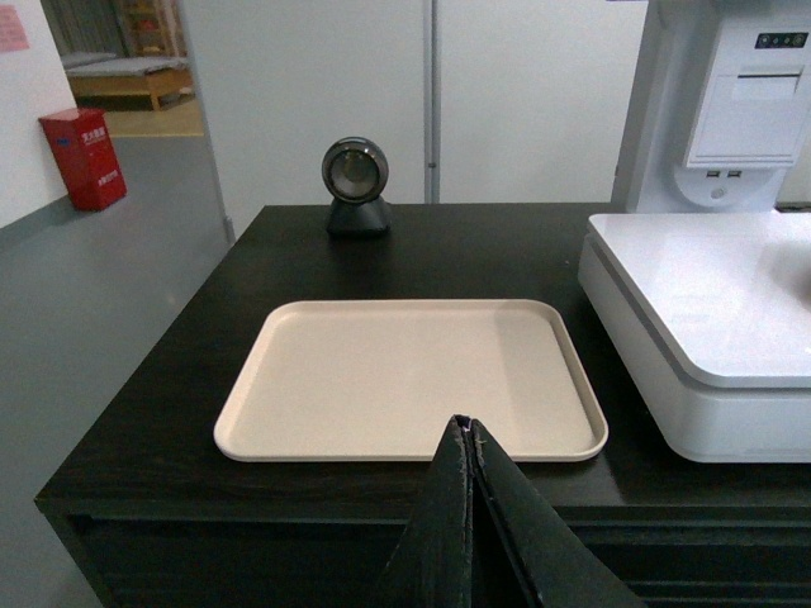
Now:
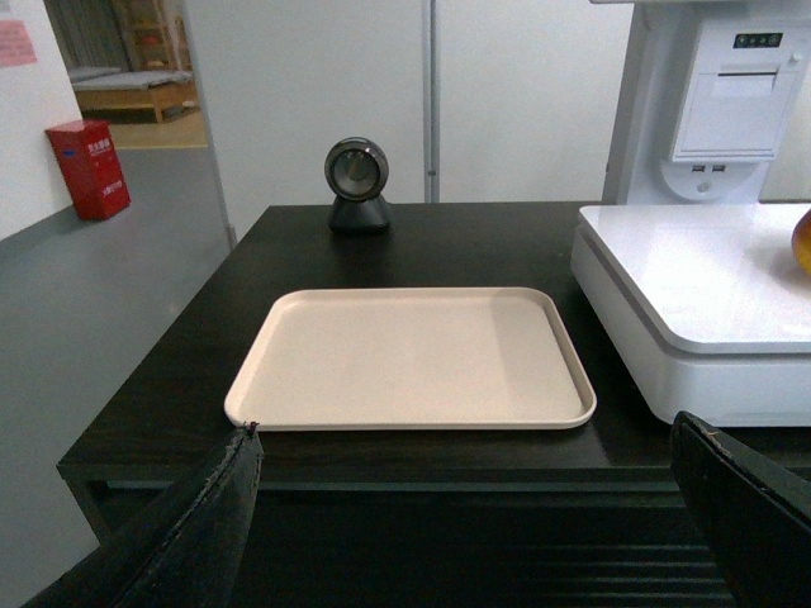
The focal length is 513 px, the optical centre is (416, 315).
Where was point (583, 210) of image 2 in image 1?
[592, 219]
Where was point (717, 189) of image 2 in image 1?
[733, 195]
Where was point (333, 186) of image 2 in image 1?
[331, 188]
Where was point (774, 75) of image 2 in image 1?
[797, 77]
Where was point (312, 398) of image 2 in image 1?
[307, 423]
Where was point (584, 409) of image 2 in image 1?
[595, 440]
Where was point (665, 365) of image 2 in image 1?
[684, 397]
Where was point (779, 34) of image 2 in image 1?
[804, 34]
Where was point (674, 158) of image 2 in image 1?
[688, 164]
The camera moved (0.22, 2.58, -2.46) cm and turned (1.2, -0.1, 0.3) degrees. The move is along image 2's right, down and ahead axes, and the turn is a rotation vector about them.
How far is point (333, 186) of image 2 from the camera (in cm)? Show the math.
Match in image 1: (331, 188)
Lens distortion: small
With the camera's turn undone = (331, 188) rotated by (-1.2, 0.1, -0.3) degrees = (332, 200)
Disparity in y = 200 - 186 = 14 px
Pixels from centre = 200 - 315 = -115 px
Depth = (focal length · move down - pixels from centre · move ahead) / disparity = (513 · 2.58 - (-115) · (-2.46)) / 14 = (1323.54 - 282.9) / 14 = 1040.64 / 14 = 74.3 cm
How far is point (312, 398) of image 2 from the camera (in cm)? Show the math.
Match in image 1: (307, 423)
Lens distortion: small
With the camera's turn undone = (307, 423) rotated by (-1.2, 0.1, -0.3) degrees = (308, 435)
Disparity in y = 435 - 398 = 37 px
Pixels from centre = 435 - 315 = 120 px
Depth = (focal length · move down - pixels from centre · move ahead) / disparity = (513 · 2.58 - 120 · (-2.46)) / 37 = (1323.54 - (-295.2)) / 37 = 1618.74 / 37 = 43.7 cm
